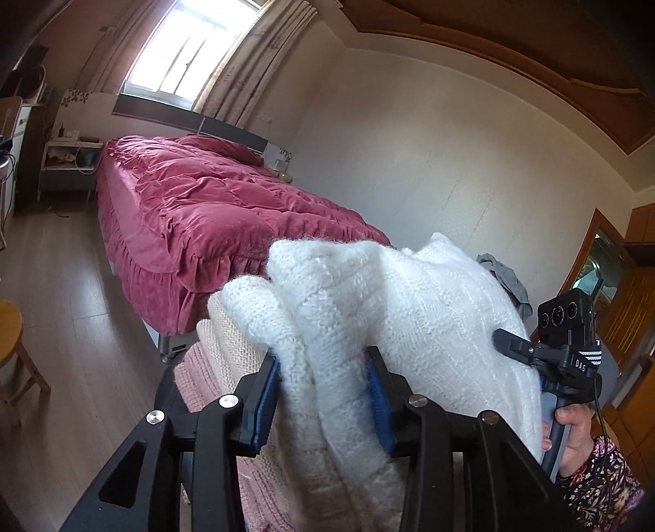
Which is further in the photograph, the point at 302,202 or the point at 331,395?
the point at 302,202

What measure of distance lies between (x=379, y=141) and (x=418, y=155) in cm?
50.0

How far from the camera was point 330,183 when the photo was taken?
2.892m

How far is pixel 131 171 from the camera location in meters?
0.754

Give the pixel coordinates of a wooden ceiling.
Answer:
[512,45]

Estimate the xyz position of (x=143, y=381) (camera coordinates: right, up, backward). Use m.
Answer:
(-0.590, -0.320, -0.630)

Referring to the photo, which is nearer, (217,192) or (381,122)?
(217,192)

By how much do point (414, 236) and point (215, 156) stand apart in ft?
6.593

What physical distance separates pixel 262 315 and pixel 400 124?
119.57 inches

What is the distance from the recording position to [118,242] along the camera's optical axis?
0.710 metres

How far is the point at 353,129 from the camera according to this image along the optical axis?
2.633 m

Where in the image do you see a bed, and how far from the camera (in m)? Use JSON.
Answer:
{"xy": [213, 213], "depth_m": 0.588}

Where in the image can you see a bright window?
[193, 53]

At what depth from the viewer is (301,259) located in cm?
12.0

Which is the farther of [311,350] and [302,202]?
[302,202]

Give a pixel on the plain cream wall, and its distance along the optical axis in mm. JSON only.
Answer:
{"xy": [450, 164], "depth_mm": 2147}

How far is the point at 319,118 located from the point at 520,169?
2539mm

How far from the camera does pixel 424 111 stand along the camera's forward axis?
85.14 inches

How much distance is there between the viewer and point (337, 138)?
2.754m

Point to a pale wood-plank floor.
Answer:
(70,327)

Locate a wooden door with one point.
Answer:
[631, 303]

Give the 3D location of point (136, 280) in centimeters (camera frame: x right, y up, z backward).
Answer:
(-57.5, 1.2, -62.4)

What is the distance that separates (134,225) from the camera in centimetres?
61.7
